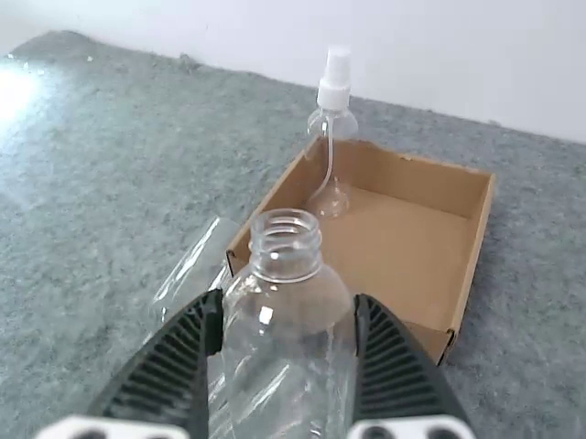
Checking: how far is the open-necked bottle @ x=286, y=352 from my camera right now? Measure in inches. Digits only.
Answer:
5.0
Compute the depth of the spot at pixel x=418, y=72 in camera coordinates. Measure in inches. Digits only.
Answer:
19.0
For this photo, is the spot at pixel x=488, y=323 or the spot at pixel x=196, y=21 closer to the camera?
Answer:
spot at pixel x=488, y=323
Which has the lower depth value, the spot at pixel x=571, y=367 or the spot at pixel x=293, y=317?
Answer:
spot at pixel x=293, y=317
